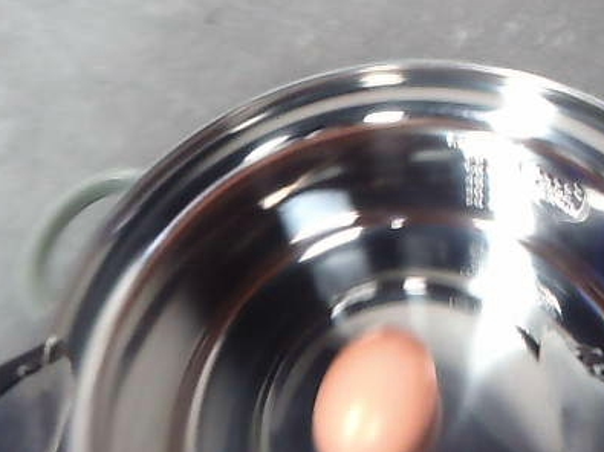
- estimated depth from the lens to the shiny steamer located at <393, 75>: 24.5 cm
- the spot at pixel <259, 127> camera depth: 24.7 cm
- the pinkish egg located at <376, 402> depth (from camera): 24.8 cm
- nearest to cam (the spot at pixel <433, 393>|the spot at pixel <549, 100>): The spot at pixel <549, 100>
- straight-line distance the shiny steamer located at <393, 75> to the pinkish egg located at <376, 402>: 11.8 cm
